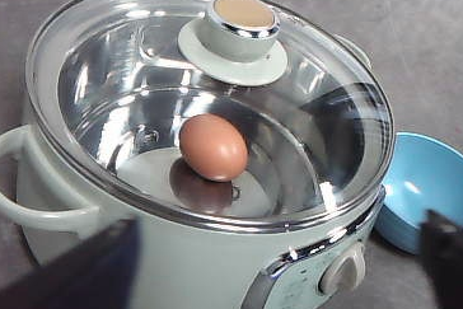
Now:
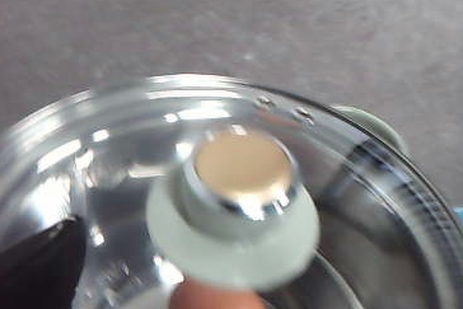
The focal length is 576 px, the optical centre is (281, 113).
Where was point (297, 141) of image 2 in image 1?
[291, 47]
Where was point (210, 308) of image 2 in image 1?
[209, 134]
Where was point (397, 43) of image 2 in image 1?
[402, 29]
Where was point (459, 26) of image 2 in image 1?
[461, 26]
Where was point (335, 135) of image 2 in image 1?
[320, 46]
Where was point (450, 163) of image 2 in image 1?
[422, 119]
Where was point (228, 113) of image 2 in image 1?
hidden
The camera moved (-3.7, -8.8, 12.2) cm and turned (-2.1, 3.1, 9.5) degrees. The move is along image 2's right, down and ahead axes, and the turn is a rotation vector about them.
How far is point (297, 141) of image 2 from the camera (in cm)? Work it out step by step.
Match in image 1: (291, 47)
Lens distortion: small
Without the rotation = (291, 47) rotated by (2.1, -3.1, -9.5) degrees = (247, 27)
Disparity in y = 27 - 141 = -114 px
Pixels from centre = 27 - 113 = -86 px
Depth = (focal length * move down - pixels from centre * move ahead) / disparity = (576 * (-8.8) - (-86) * 12.2) / (-114) = (-5068.8 - (-1049.2)) / (-114) = -4019.6 / (-114) = 35.3 cm
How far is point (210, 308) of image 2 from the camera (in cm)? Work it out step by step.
Match in image 1: (209, 134)
Lens distortion: small
Without the rotation = (209, 134) rotated by (2.1, -3.1, -9.5) degrees = (180, 127)
Disparity in y = 127 - 308 = -181 px
Pixels from centre = 127 - 113 = 14 px
Depth = (focal length * move down - pixels from centre * move ahead) / disparity = (576 * (-8.8) - 14 * 12.2) / (-181) = (-5068.8 - 170.8) / (-181) = -5239.6 / (-181) = 28.9 cm
